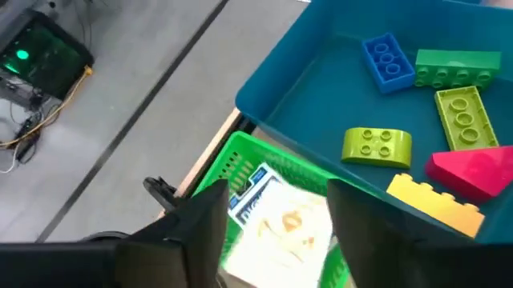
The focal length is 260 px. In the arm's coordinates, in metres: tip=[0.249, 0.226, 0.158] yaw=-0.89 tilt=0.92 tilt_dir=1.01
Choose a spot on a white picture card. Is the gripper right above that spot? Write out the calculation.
White picture card: pixel (276, 232)
Spot straight below the gripper: (330, 238)
Offset right in the picture: about -0.046 m
Offset up in the picture: about 0.008 m
Picture right, in the arm's axes = (cos(yaw), sin(yaw)) = (cos(-0.89), sin(-0.89)) = (0.629, -0.777)
Picture up, in the arm's axes = (-sin(yaw), cos(yaw)) = (0.777, 0.629)
Move = offset right * picture right + offset up * picture up = -0.046 * (0.629, -0.777) + 0.008 * (0.777, 0.629) = (-0.023, 0.041) m
Goal = tip + move = (0.249, 0.226) + (-0.023, 0.041) = (0.226, 0.267) m
Length of the move = sqrt((-0.023)^2 + 0.041^2) = 0.047 m
Lined up (within 0.02 m)? 0.047 >= 0.02, so no
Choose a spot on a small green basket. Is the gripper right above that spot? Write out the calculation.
Small green basket: pixel (240, 163)
Spot straight below the gripper: (330, 238)
Offset right in the picture: about -0.085 m
Offset up in the picture: about 0.083 m
Picture right, in the arm's axes = (cos(yaw), sin(yaw)) = (cos(-0.89), sin(-0.89)) = (0.629, -0.777)
Picture up, in the arm's axes = (-sin(yaw), cos(yaw)) = (0.777, 0.629)
Move = offset right * picture right + offset up * picture up = -0.085 * (0.629, -0.777) + 0.083 * (0.777, 0.629) = (0.011, 0.118) m
Goal = tip + move = (0.249, 0.226) + (0.011, 0.118) = (0.260, 0.344) m
Length of the move = sqrt(0.011^2 + 0.118^2) = 0.119 m
Lined up (within 0.02 m)? 0.119 >= 0.02, so no
